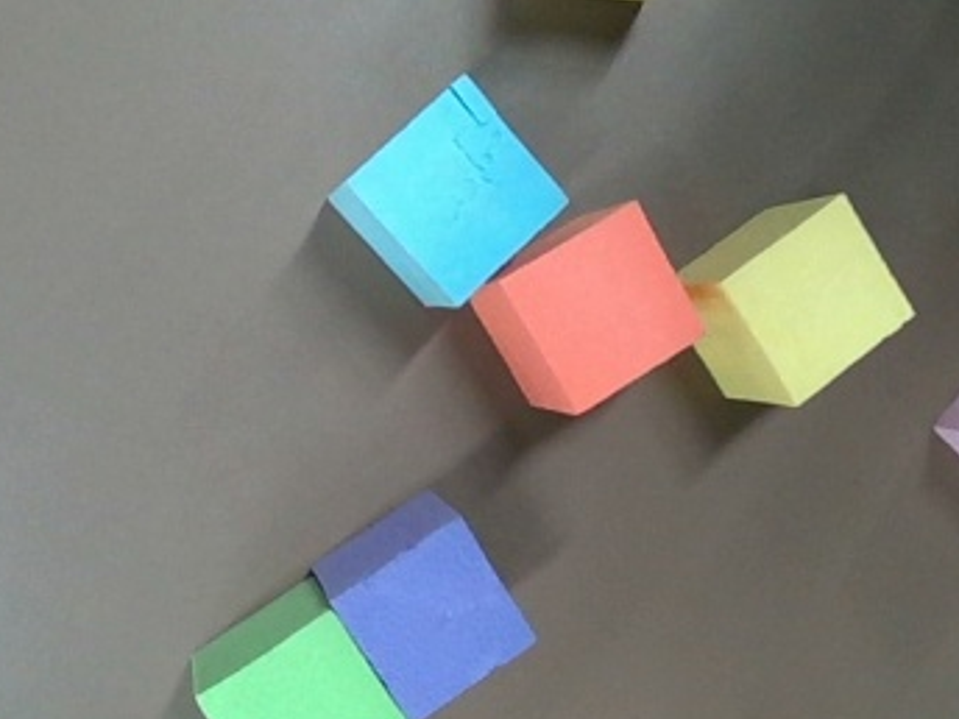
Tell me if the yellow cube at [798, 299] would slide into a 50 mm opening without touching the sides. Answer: no
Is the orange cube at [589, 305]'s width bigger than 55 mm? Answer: yes
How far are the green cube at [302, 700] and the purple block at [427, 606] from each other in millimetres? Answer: about 58 mm
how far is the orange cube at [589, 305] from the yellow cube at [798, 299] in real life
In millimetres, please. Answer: about 86 mm
